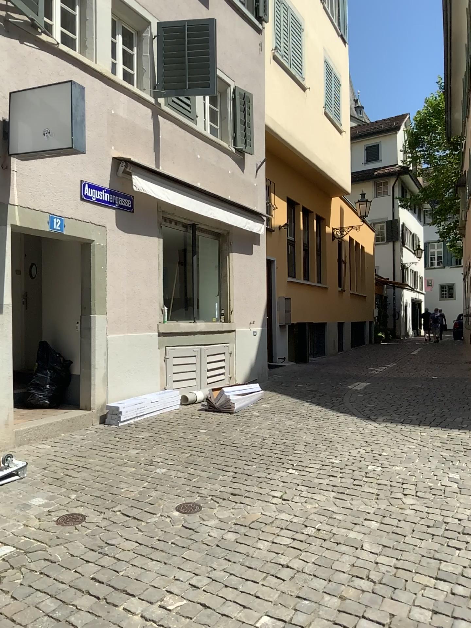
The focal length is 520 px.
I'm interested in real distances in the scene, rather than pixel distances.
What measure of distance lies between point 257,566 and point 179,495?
43.6 inches

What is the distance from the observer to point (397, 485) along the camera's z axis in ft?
13.4

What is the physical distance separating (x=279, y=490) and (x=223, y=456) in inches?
35.6

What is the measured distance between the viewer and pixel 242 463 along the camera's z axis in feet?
14.7

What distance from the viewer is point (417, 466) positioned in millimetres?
4547

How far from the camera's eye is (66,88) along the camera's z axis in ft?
15.1

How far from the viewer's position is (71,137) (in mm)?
4598

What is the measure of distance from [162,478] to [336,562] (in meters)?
1.71

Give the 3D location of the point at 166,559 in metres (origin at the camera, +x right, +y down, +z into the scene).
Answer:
(-0.38, 1.35, 2.86)

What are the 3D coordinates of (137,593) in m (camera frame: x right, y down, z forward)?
(-0.48, 1.36, 2.53)

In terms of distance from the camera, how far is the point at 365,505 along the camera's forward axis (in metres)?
3.68

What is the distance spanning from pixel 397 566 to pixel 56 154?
4097mm

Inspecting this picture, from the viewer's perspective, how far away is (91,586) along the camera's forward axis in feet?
8.44

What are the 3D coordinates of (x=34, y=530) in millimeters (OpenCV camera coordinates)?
(-1226, 1320, 3174)

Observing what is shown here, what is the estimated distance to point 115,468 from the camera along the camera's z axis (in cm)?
440

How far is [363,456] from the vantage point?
4762mm
